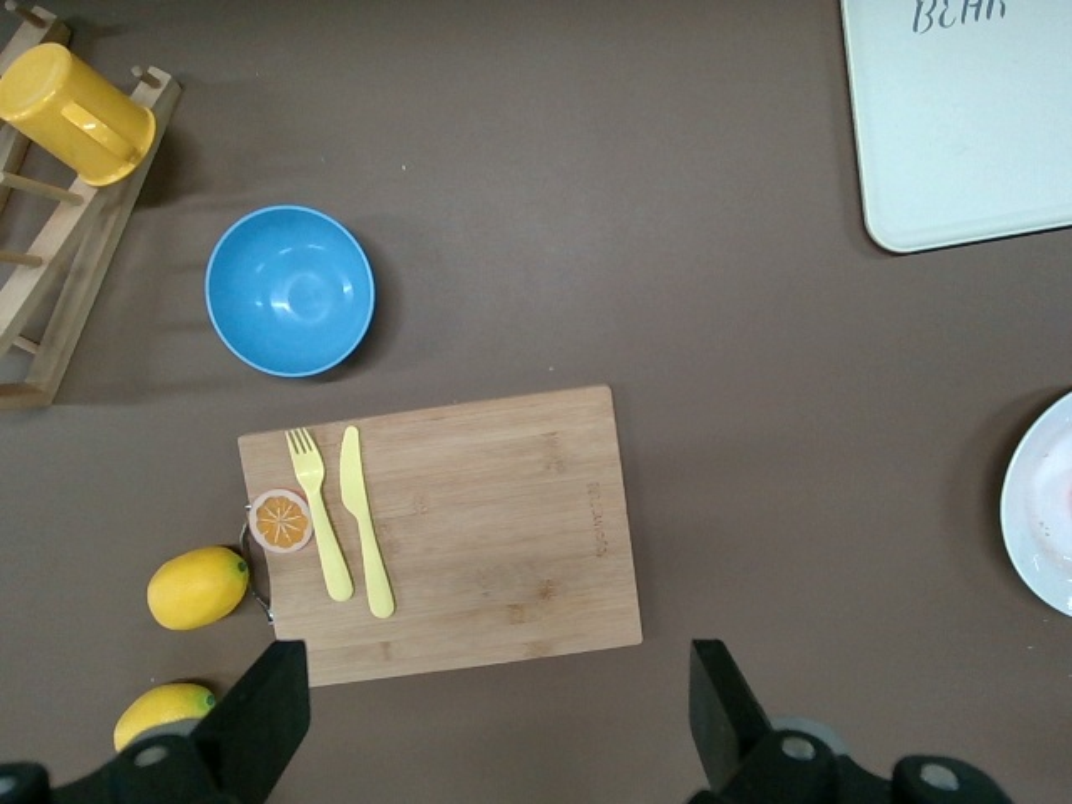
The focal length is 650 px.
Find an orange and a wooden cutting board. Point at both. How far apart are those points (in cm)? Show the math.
Orange: pixel (280, 523), depth ≈ 57.1 cm
Wooden cutting board: pixel (496, 498), depth ≈ 57.0 cm
Gap across the image ≈ 19.2 cm
Depth gap = 57.1 - 57.0 = 0.1 cm
Straight-line distance = √(gap across the image² + depth gap²) = √(19.2² + 0.1²) = 19.2 cm
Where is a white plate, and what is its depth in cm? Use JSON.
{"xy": [1035, 494], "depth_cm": 57.8}
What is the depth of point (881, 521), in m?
0.586
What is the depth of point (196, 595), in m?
0.542
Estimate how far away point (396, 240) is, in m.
0.560
